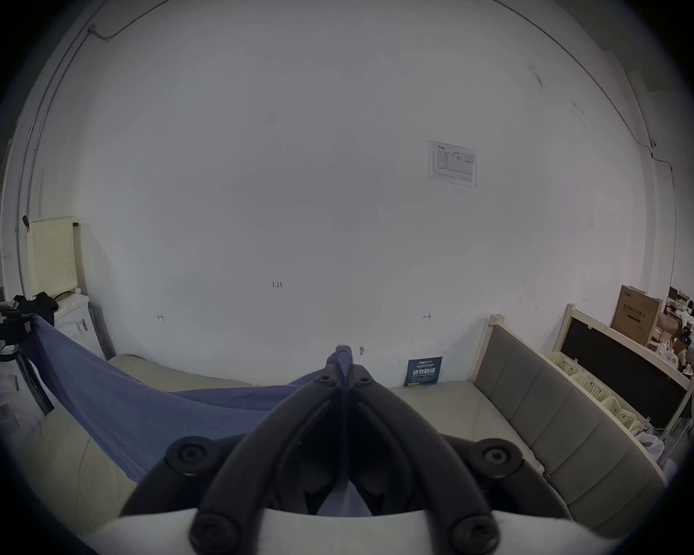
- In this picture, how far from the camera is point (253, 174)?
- approx. 69.5 centimetres
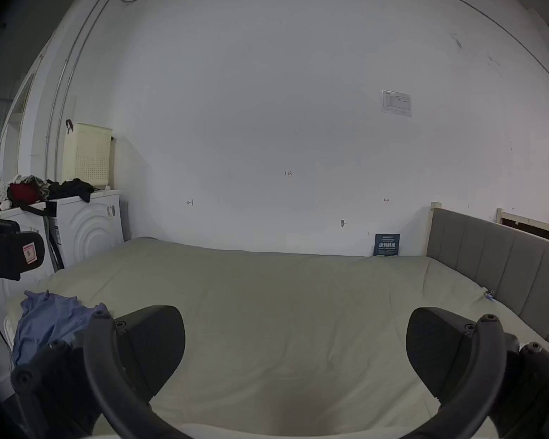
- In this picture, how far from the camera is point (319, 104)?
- approx. 104.7 centimetres
